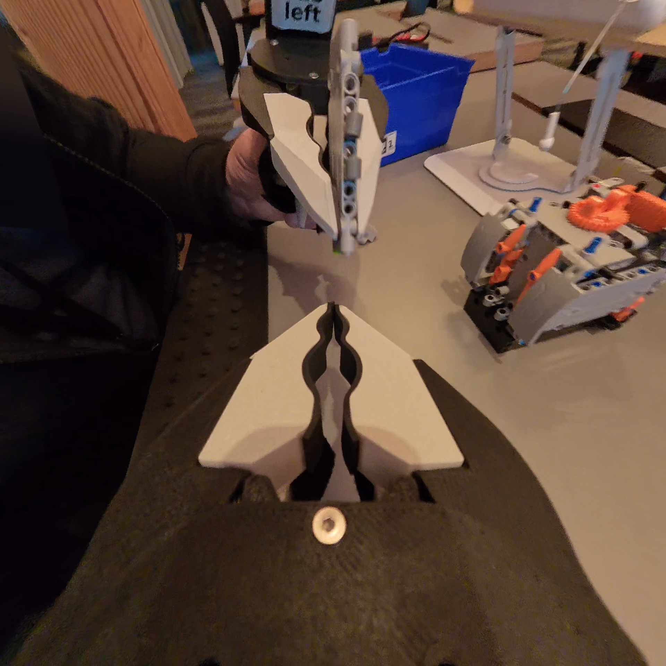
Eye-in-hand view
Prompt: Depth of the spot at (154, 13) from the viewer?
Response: 147.0 inches, roughly.

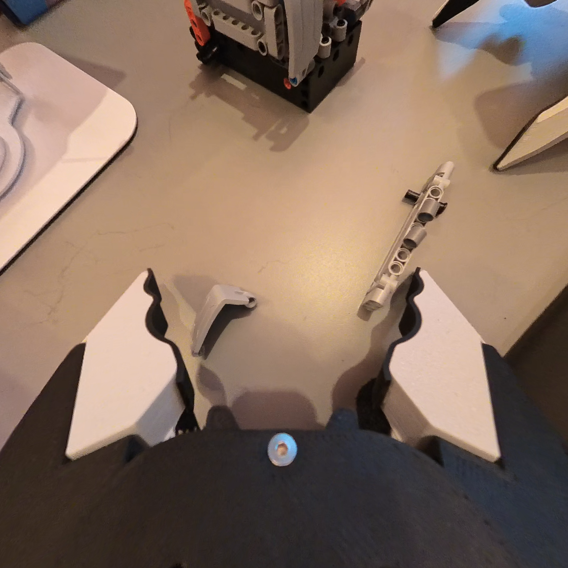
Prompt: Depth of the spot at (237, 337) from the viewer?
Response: 5.6 inches, roughly.

